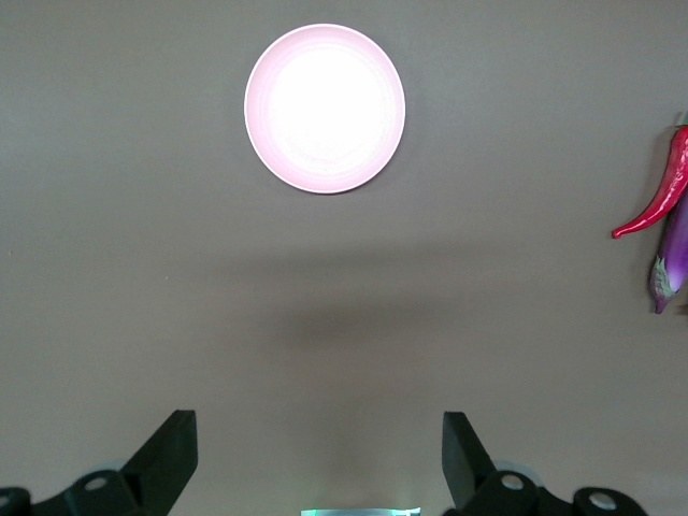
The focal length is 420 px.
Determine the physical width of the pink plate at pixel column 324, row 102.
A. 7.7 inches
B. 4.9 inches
A
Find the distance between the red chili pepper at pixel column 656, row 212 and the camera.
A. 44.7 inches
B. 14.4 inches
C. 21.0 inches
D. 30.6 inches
C
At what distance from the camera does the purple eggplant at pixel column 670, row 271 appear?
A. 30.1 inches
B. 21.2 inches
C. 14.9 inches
B
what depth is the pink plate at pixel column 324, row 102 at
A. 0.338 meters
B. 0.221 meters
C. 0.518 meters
C
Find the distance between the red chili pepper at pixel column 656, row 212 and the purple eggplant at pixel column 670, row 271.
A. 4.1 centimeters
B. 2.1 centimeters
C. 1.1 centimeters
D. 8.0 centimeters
D
